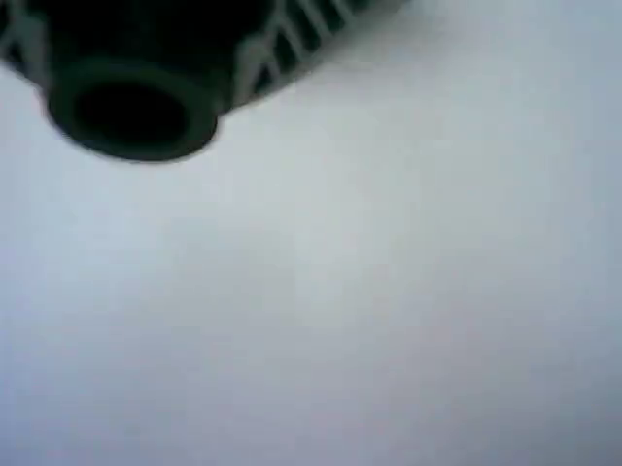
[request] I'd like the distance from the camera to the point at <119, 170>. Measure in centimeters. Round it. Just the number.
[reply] 18
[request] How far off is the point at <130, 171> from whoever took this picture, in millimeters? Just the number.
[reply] 182
